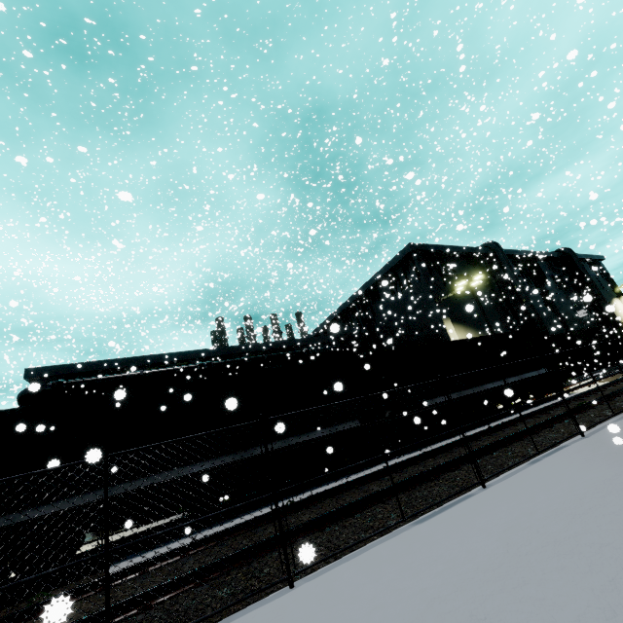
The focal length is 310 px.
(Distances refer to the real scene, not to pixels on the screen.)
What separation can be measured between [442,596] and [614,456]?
537 centimetres

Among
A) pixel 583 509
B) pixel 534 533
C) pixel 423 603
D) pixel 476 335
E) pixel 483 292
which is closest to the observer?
pixel 423 603

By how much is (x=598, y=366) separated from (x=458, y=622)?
46138 millimetres

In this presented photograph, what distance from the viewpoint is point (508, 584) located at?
10.1ft

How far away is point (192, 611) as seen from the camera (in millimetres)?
4023

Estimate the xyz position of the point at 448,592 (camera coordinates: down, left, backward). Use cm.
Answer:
(285, -139, -316)

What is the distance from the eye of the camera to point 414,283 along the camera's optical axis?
30781 mm

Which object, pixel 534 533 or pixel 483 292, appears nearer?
pixel 534 533

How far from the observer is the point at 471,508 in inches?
205

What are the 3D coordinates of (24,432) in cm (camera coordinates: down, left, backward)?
(303, 717, -779)

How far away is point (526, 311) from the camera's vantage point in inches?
1271

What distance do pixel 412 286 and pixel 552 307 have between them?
65.0 ft

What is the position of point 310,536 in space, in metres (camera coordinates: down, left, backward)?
(3.96, 0.03, -5.47)

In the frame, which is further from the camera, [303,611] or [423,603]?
[303,611]

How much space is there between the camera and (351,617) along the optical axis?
3146 millimetres

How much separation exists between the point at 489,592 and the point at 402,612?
2.85 ft

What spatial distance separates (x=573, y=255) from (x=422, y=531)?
5188cm

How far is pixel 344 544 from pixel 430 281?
27.2 metres

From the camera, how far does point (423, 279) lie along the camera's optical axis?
2906 cm

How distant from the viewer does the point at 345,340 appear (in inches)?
1342

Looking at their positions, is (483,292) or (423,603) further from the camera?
(483,292)

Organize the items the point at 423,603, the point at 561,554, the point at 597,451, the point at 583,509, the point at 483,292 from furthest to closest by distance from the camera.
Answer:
1. the point at 483,292
2. the point at 597,451
3. the point at 583,509
4. the point at 561,554
5. the point at 423,603

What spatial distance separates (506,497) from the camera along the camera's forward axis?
5246 millimetres
